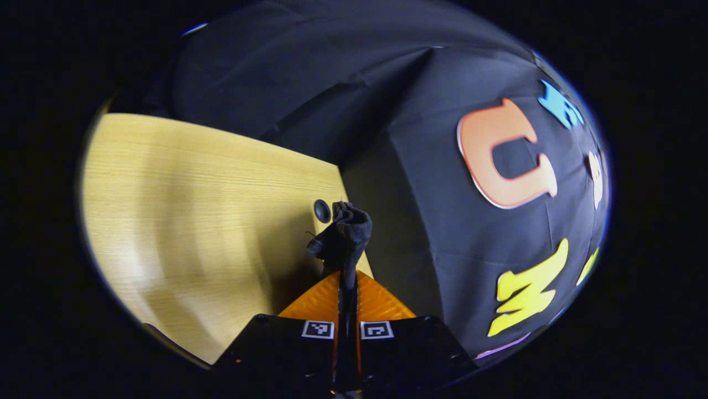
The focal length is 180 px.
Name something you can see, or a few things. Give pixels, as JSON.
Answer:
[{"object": "table", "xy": [193, 222]}, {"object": "dark jeans", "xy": [343, 235]}]

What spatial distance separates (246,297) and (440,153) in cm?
45.4

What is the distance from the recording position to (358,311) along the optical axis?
0.083m

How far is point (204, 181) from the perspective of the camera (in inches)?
6.42

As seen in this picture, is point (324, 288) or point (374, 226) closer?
point (324, 288)

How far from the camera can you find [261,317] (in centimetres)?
6.2

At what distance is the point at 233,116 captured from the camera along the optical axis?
408 millimetres

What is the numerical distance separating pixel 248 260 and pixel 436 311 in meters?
0.457

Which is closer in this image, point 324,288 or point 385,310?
point 385,310

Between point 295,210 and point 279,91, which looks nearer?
point 295,210

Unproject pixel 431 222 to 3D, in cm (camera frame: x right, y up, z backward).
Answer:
(17.2, -4.7, -35.8)

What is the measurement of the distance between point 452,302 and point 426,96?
595mm

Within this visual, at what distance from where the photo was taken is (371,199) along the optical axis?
438 millimetres

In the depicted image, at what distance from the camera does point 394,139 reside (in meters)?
0.388

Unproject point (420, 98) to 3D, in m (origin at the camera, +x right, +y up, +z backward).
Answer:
(0.173, 0.302, -0.351)

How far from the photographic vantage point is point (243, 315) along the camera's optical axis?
136 millimetres

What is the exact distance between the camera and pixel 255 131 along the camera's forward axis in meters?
0.474

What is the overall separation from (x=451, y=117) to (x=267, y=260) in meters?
0.492
